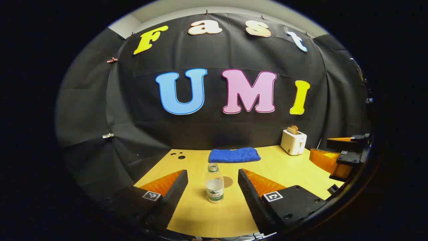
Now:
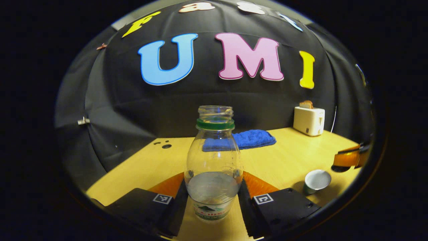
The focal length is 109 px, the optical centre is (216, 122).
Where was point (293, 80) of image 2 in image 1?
[283, 109]
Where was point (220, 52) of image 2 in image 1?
[225, 89]
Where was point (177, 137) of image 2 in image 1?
[188, 149]
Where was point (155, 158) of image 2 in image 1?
[173, 166]
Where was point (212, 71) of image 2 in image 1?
[218, 107]
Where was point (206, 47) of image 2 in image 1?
[214, 83]
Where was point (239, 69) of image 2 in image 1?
[238, 105]
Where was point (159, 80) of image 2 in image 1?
[177, 110]
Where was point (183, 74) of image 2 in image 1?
[196, 108]
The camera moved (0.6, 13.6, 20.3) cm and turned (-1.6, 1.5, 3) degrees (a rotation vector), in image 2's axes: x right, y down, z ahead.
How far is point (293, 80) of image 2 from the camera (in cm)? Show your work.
Same point in image 1: (283, 109)
Lens distortion: too large to triangulate
Estimated depth ≈ 47.5 cm
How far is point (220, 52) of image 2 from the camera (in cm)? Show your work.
Same point in image 1: (225, 89)
Lens distortion: too large to triangulate
Estimated depth ≈ 40.2 cm
